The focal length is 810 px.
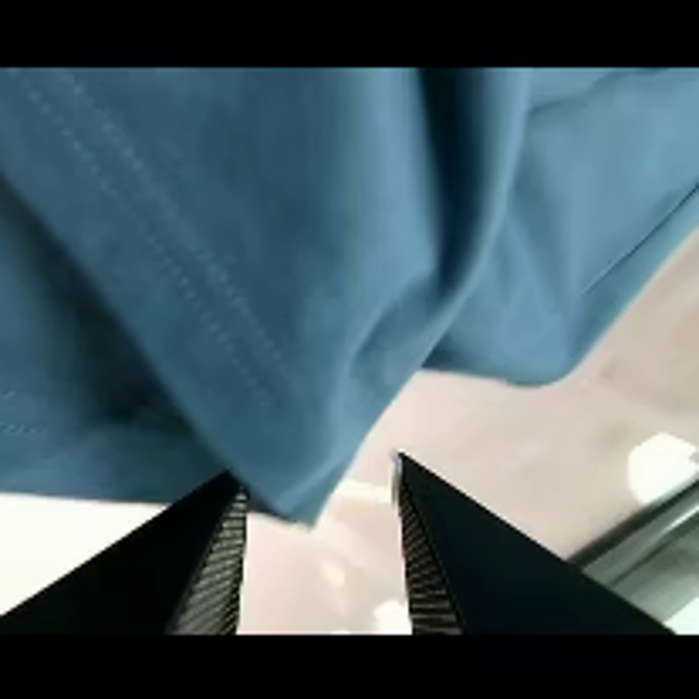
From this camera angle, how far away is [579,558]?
0.290 metres

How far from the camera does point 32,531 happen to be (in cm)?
17.2

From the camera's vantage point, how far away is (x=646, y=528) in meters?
0.305

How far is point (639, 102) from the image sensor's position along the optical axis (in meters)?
0.243

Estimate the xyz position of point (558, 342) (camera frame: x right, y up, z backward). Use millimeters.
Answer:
(61, 2, -241)

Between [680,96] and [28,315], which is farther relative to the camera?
[680,96]

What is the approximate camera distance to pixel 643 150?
9.73 inches

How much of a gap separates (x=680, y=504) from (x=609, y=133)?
6.11 inches

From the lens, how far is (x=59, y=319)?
160 millimetres

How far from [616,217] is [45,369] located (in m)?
0.170

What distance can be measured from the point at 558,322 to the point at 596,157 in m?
0.049

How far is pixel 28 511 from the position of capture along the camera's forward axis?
0.560 ft

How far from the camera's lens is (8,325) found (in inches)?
6.23

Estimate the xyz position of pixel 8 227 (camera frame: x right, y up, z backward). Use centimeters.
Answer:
(-6.5, 2.3, -15.3)

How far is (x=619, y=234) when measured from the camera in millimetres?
250

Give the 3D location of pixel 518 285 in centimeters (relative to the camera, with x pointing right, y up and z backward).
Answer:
(4.6, 1.8, -22.4)

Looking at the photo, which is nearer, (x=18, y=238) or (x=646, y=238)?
(x=18, y=238)

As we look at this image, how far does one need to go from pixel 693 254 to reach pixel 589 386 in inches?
2.46

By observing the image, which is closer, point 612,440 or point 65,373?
point 65,373

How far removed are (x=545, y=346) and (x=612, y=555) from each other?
105 mm

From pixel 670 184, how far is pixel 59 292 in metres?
0.190
